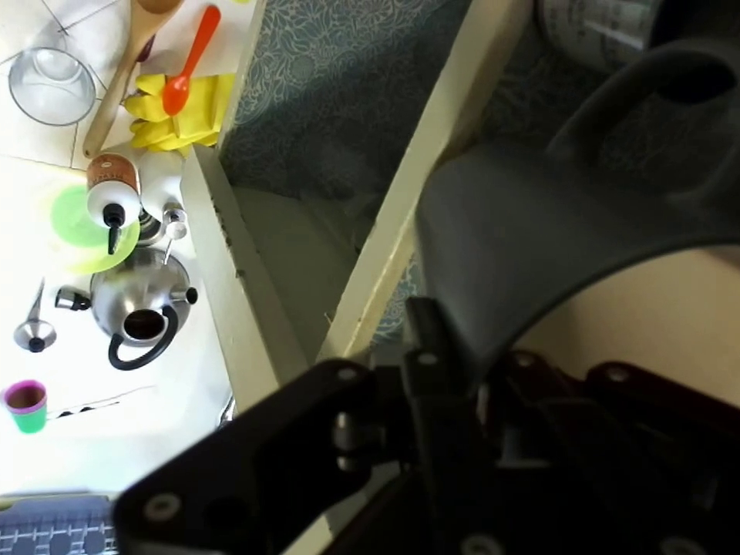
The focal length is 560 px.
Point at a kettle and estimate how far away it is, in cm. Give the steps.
Pixel: (143, 295)
Edges: (101, 328), (189, 280)
Size in the image = sqrt((189 - 101)**2 + (328 - 280)**2) = 100 px
Physical size ~ 18.3 cm
Depth = focal length * physical size / size in the image = 560 * 18.3 / 100 = 102.5 cm
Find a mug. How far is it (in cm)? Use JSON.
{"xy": [592, 272], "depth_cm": 11.8}
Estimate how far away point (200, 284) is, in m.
1.099
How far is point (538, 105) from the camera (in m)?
0.217
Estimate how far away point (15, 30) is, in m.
0.697
